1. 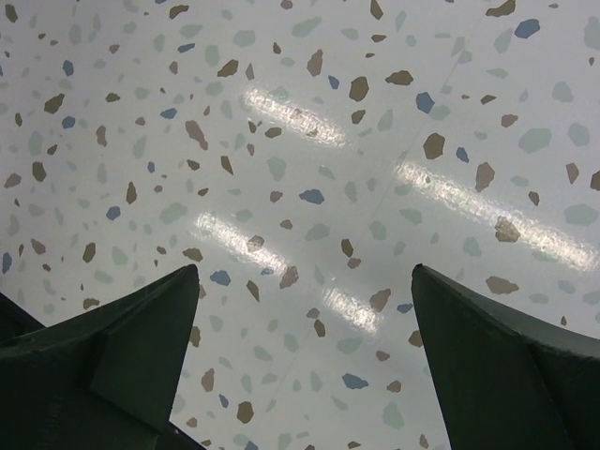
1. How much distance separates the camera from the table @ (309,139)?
28.8 cm
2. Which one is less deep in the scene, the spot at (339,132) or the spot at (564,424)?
the spot at (564,424)
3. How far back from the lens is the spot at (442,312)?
11.5 cm
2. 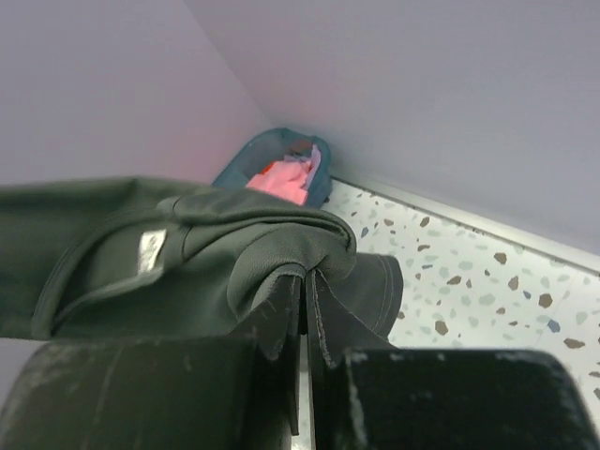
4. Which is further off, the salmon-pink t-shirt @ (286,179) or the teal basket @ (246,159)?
the teal basket
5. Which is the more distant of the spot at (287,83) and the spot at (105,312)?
the spot at (287,83)
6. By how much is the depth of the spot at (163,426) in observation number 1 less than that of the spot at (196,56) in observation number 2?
56.3 cm
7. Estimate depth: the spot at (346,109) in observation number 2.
55.2 cm
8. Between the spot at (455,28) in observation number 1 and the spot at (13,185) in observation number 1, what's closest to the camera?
the spot at (455,28) in observation number 1
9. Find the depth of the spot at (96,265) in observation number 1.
33.9 cm
